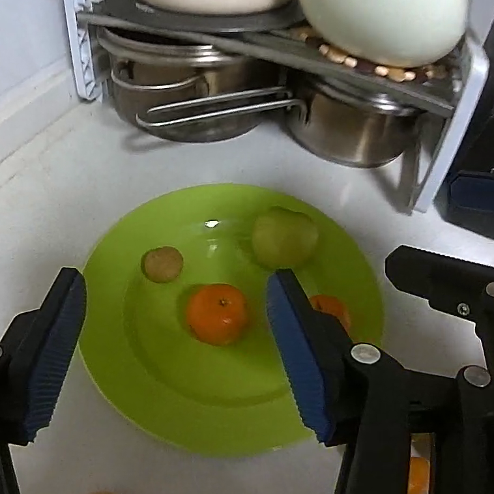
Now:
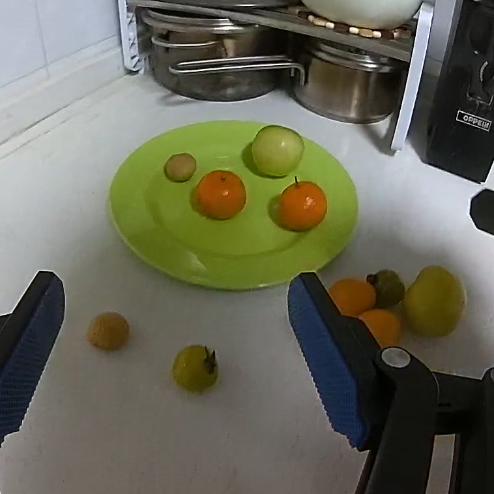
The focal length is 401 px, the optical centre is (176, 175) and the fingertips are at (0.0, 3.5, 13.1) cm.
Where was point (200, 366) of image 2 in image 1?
out of view
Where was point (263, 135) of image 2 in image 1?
[267, 224]
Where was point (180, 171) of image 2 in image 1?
[164, 273]
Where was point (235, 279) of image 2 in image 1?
[246, 445]
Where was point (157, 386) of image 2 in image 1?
out of view
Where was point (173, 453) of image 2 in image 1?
out of view
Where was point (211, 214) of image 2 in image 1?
[207, 340]
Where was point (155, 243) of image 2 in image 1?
[142, 393]
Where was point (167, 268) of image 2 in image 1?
[161, 433]
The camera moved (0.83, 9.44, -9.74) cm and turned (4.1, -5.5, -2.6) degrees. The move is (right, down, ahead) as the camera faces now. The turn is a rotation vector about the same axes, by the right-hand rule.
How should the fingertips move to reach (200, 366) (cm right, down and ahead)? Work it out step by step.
In image 1: out of view, so can't triangulate
Estimated depth ≈ 21.7 cm
Right of the camera ≈ 1.4 cm
Down from the camera ≈ 11.2 cm
From the fingertips = (right, down, depth) − fingertips = (1.4, 11.2, 21.7) − (0.0, 3.5, 13.1) = (1.4, 7.7, 8.6) cm
Is that point where the fingertips would close? no
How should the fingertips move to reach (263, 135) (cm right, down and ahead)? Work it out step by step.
In image 1: (267, 224)
Lens distortion: small
Corrected for the turn = (267, 224) rotated by (-4.1, 5.5, 2.6) degrees = (307, 260)
Disparity in y = 260 − 135 = 125 px
Pixels from centre = 260 − 175 = 85 px
Depth = (focal length × move down − pixels from centre × move ahead) / disparity = (401 × 9.44 − 85 × (-9.74)) / 125 = (3785.44 − (-827.9)) / 125 = 4613.34 / 125 = 36.9 cm
Right of the camera ≈ 8.2 cm
Down from the camera ≈ -3.7 cm
From the fingertips = (right, down, depth) − fingertips = (8.2, -3.7, 36.9) − (0.0, 3.5, 13.1) = (8.2, -7.2, 23.8) cm
Is that point where the fingertips would close? no
